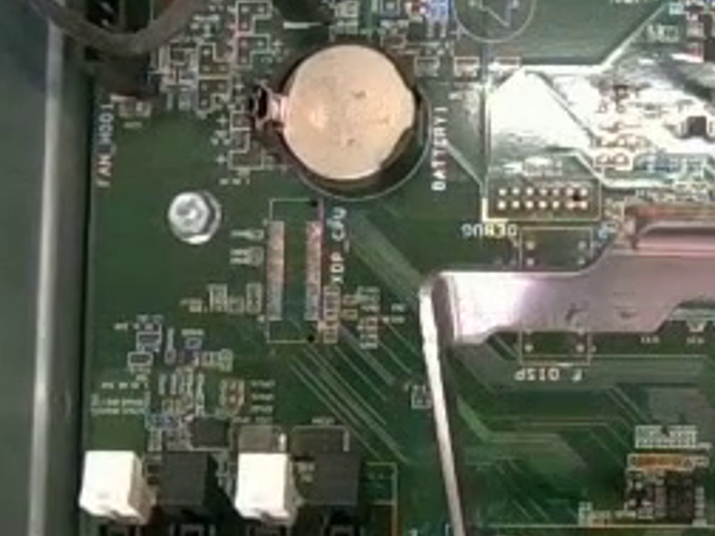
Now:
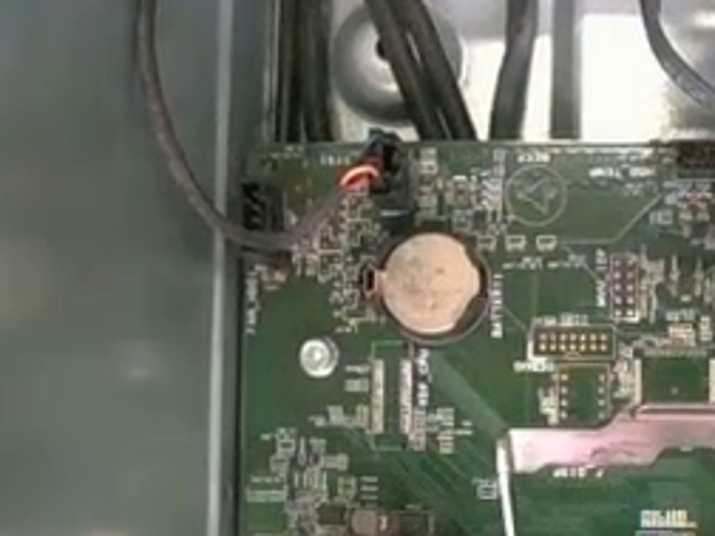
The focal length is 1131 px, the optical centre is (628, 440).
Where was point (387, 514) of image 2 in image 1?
[286, 432]
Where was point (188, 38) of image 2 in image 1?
out of view
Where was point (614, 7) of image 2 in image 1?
out of view
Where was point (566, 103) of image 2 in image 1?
out of view
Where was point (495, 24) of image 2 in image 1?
out of view
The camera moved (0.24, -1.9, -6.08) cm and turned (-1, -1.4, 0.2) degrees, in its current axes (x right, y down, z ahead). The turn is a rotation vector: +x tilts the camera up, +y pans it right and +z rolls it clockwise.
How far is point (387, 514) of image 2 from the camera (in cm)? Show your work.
Match in image 1: (286, 432)
Lens distortion: small
With the camera's turn undone = (286, 432) rotated by (1, 1.4, -0.2) degrees = (316, 414)
Disparity in y = 414 - 514 = -100 px
Pixels from centre = 414 - 440 = -26 px
Depth = (focal length · move down - pixels from centre · move ahead) / disparity = (1131 · (-1.9) - (-26) · (-6.08)) / (-100) = (-2148.9 - 158.08) / (-100) = -2306.98 / (-100) = 23.1 cm
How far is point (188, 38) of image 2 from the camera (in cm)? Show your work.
Match in image 1: out of view, so can't triangulate
Depth by eye ≈ 20.8 cm
